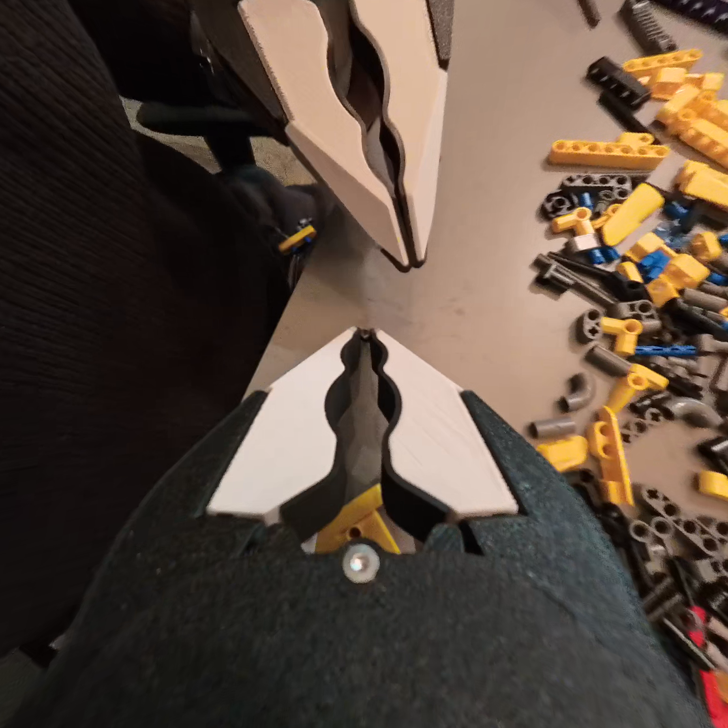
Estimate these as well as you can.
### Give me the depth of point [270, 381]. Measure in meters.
0.169 meters

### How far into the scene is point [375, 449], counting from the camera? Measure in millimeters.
153 millimeters

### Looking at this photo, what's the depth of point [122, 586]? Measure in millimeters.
53 millimeters

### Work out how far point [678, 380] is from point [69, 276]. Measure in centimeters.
28.4 centimeters

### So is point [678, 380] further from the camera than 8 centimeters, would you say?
yep

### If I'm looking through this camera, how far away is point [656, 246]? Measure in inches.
5.9 inches

